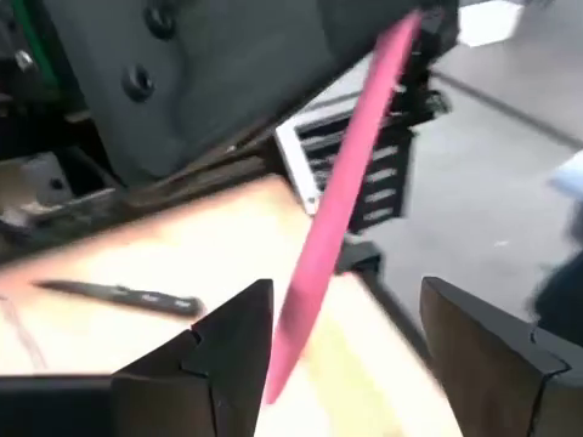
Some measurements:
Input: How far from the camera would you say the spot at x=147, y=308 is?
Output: 41.7 centimetres or so.
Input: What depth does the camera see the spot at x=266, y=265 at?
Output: I'd estimate 44.4 centimetres.
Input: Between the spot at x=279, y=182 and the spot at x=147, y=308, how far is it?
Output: 24.4 centimetres
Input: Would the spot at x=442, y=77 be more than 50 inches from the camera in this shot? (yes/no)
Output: yes
